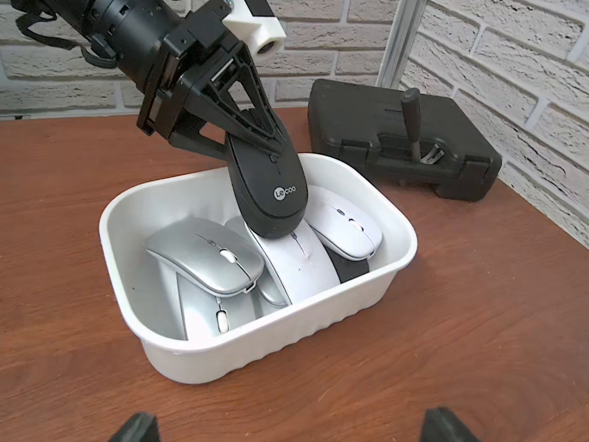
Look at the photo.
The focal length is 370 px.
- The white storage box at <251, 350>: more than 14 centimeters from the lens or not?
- Yes
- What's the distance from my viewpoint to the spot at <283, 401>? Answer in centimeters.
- Around 26.3 centimeters
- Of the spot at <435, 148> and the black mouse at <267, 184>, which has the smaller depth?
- The black mouse at <267, 184>
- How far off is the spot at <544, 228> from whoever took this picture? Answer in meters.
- Around 0.475 meters
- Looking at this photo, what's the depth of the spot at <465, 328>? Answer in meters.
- Around 0.336 meters
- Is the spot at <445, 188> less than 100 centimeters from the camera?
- Yes
